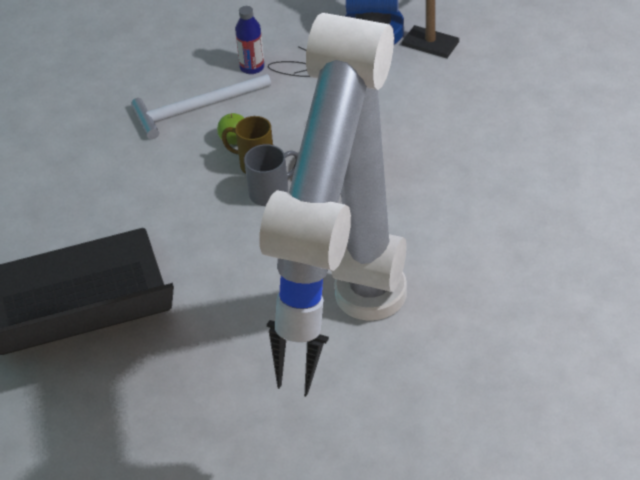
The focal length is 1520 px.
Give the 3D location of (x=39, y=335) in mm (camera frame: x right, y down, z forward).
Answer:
(-496, 169, 2682)

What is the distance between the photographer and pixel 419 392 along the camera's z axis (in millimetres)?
2643

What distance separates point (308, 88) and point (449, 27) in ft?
1.19

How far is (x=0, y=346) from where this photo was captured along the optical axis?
2676mm

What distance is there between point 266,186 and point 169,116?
1.146 ft

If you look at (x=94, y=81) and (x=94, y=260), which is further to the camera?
(x=94, y=81)

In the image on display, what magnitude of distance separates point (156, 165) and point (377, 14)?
59.3cm

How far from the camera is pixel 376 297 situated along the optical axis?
9.039 ft

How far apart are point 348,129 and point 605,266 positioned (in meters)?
0.76

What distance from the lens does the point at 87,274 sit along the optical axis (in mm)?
2867

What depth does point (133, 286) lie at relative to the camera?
283.8 centimetres

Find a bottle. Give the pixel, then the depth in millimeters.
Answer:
(249, 42), 3205 millimeters

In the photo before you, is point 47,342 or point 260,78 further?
point 260,78

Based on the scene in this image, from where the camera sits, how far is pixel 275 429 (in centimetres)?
260.5

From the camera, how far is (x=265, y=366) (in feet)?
8.87

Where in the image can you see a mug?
(267, 172)

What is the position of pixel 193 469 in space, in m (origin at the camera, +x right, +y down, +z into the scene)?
(-0.213, 0.387, 2.556)

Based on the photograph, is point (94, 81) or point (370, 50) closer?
point (370, 50)

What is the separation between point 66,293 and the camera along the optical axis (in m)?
2.83
